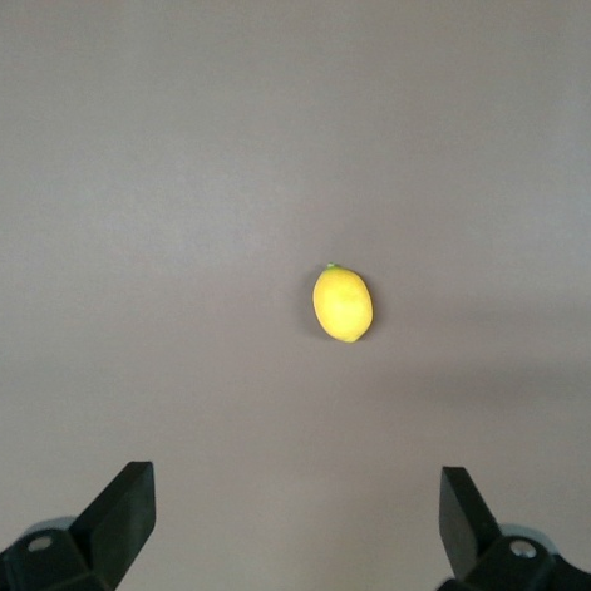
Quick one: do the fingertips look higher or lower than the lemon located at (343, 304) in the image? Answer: lower
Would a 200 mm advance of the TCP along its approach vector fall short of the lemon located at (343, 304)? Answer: yes
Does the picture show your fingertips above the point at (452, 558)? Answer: yes
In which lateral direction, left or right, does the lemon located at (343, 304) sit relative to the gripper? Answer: right
